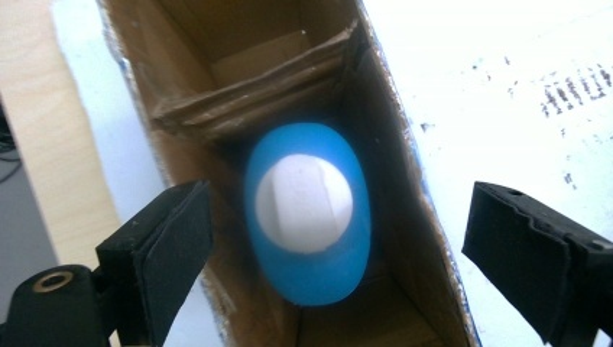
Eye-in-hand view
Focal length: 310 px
- Need depth of the blue bottle located at [307, 210] from the camera. Give it in centimeters. Just the number.
= 10.1
- Quick one: how much further out is the point at [62, 70] than the point at [292, 220] (centimeters)? Just the number.
= 22.3
- Please identify which of the point at [236, 204] and the point at [182, 275] is nearest the camera.
= point at [182, 275]
- Give me the range from the camera to the point at [411, 84]. Give it in centimeters. Just the number.
= 29.9
- Say the depth of the point at [159, 75]. Give it in centimeters. Just the number.
= 15.9
- What depth would a depth sensor at the camera report for the point at [211, 96] (centimeters)? Just the number.
= 14.0
